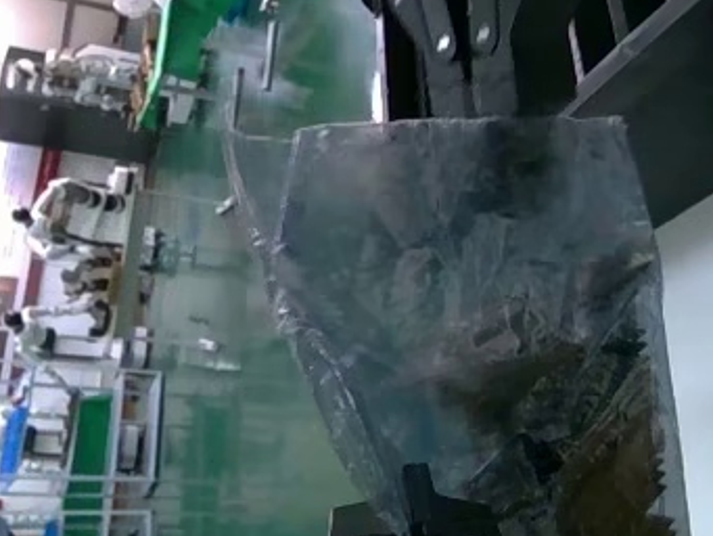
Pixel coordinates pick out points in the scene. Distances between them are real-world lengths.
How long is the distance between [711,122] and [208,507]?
4699 mm

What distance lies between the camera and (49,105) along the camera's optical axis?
7018 mm

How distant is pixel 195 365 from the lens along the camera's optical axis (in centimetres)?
560.8

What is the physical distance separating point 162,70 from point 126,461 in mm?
3150

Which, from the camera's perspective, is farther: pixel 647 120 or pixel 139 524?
pixel 139 524

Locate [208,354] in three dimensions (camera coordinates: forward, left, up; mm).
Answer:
(5333, 944, -544)

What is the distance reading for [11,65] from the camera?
6.844 metres

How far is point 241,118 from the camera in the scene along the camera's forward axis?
5380 mm

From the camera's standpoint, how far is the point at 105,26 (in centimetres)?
785.2

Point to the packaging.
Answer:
[486, 321]

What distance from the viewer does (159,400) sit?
650.9 centimetres

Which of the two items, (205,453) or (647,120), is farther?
(205,453)

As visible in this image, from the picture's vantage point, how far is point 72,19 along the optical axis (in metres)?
7.769

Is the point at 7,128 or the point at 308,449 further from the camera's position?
the point at 7,128

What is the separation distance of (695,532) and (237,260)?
15.014 feet

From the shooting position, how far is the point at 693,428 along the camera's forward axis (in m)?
0.521

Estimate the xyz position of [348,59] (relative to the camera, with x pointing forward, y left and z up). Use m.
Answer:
(3.595, 0.037, 0.927)

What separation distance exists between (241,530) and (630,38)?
4070mm
